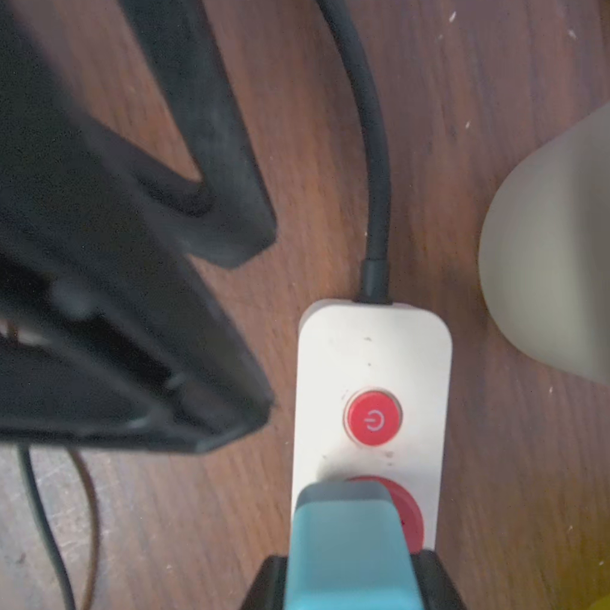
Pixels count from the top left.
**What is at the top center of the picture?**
It is a black cable.

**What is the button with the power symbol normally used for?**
Turning a device on or off

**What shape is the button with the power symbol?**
Round

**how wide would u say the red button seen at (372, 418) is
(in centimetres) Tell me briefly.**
Roughly 1.7 cm.

